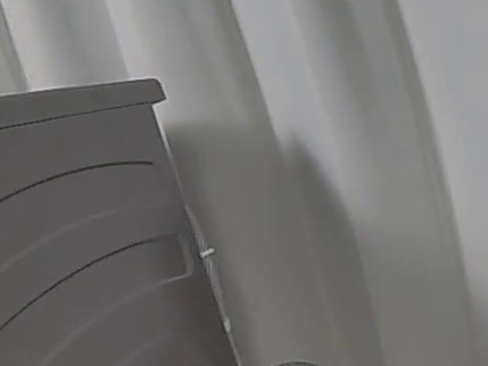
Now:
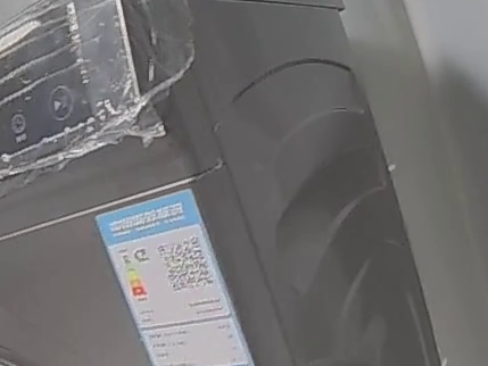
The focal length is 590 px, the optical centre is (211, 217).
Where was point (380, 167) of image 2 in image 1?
[185, 255]
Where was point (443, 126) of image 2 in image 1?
[293, 201]
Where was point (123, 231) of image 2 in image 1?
out of view
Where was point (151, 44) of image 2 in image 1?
out of view
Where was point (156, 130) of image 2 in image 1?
out of view
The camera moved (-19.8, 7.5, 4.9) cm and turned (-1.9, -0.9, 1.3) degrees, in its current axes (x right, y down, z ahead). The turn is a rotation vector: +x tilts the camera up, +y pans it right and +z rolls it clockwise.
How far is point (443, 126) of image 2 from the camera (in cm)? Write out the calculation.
Match in image 1: (293, 201)
Lens distortion: too large to triangulate
Depth by eye ≈ 80.7 cm
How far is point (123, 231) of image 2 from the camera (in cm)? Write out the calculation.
Match in image 1: out of view, so can't triangulate
Depth by eye ≈ 33.6 cm
